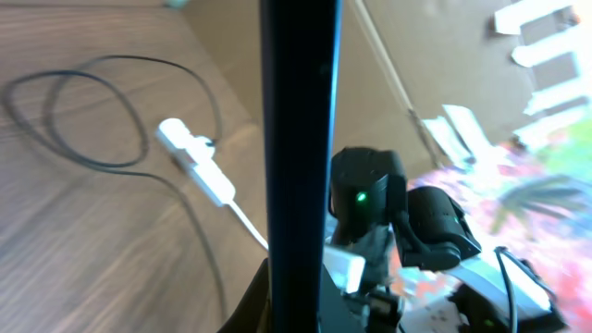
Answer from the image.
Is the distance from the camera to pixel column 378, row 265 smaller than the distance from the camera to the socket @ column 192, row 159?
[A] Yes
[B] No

A

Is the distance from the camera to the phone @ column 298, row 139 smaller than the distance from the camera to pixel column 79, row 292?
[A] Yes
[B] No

A

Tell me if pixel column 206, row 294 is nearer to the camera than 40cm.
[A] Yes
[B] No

B

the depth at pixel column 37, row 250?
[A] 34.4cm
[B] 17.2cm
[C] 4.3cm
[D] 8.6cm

A

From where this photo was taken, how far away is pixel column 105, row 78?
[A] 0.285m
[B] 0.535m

B

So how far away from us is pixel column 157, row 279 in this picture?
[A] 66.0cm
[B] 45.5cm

B

